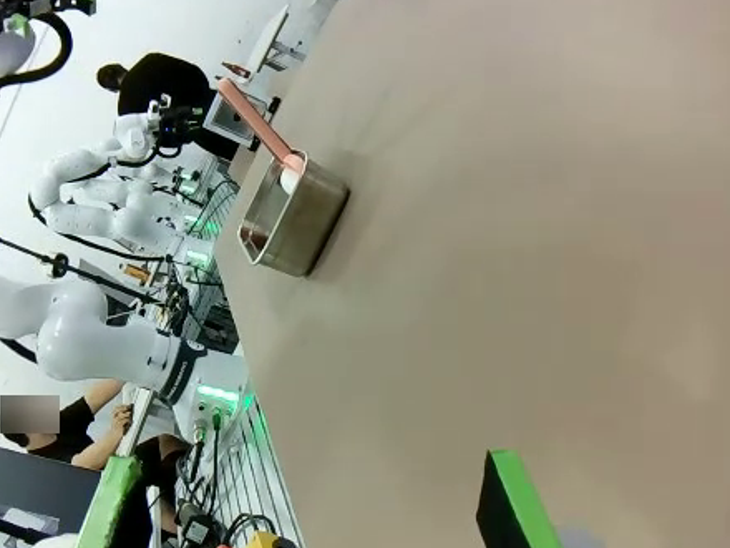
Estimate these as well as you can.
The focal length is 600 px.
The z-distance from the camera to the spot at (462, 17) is 0.548 metres.
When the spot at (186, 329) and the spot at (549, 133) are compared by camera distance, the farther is the spot at (186, 329).
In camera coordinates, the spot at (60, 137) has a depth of 4.563 metres.
